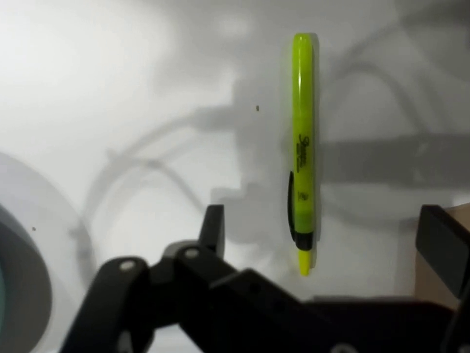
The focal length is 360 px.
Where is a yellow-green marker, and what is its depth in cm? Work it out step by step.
Pixel: (302, 174)
Edge pixels: (301, 34), (301, 274)
Span in the image = 274 - 34 = 240 px
Actual span: about 15.7 cm
Distance from the camera = focal length * actual span / span in the image = 360 * 15.7 / 240 = 23.6 cm
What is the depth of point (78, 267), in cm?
25.6
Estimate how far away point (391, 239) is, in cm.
25.2
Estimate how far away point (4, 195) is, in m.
0.239
